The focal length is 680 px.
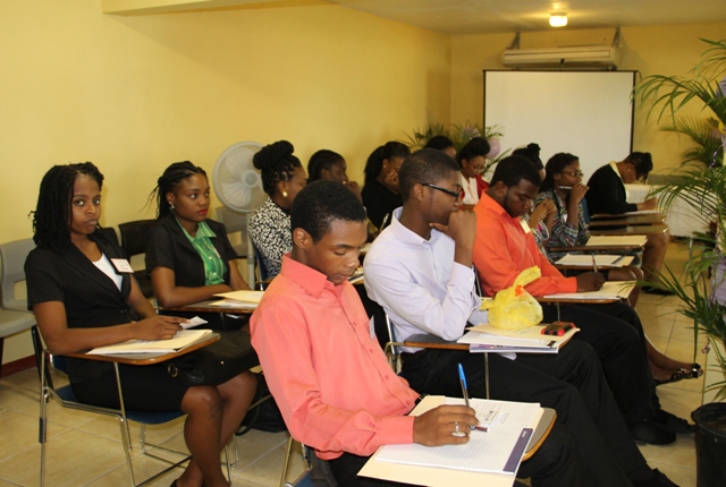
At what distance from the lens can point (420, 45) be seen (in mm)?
9258

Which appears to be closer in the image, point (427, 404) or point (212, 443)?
point (427, 404)

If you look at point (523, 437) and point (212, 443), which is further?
point (212, 443)

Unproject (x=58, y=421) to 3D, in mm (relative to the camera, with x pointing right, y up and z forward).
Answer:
(-1614, -947, 3615)

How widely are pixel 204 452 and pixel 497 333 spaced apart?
3.72ft

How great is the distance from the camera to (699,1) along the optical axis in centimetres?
740

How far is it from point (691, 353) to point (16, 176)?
174 inches

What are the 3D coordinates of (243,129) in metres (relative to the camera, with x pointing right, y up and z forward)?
(-1.04, 0.99, 5.95)

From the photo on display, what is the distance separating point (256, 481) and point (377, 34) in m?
6.27

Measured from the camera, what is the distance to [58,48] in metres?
4.39

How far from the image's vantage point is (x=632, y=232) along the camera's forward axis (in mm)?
4863

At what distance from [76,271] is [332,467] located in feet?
4.56

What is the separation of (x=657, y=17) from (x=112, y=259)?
7.99m

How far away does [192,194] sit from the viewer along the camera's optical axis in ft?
10.5

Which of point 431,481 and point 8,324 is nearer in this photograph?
point 431,481

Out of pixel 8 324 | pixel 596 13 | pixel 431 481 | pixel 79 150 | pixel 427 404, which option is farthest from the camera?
pixel 596 13

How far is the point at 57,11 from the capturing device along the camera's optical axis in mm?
4367

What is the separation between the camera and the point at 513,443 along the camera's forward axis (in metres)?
1.52

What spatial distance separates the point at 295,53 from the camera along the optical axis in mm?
6574

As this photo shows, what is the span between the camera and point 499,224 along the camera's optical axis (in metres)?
3.18

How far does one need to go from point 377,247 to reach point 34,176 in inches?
111

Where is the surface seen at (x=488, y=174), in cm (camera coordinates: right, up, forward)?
(169, 92, 919)

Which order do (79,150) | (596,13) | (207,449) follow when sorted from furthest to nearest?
(596,13)
(79,150)
(207,449)
